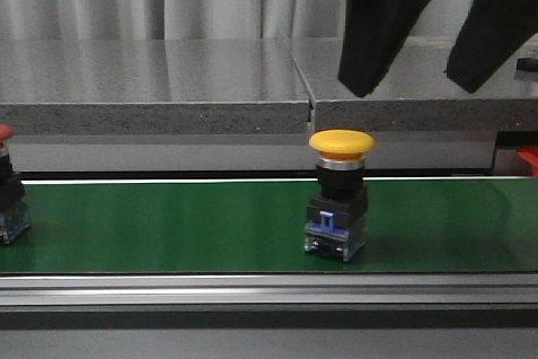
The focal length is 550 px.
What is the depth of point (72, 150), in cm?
68.7
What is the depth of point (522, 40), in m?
0.295
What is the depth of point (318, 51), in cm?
125.8
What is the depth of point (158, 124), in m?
0.654
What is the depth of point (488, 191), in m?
0.444
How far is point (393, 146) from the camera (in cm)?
67.4
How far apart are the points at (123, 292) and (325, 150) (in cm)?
15.1
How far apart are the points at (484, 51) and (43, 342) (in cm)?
33.6
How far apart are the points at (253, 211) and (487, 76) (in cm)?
18.2
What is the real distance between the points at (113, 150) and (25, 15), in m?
0.745
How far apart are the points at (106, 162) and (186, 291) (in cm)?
38.6
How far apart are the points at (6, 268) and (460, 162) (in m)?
0.550
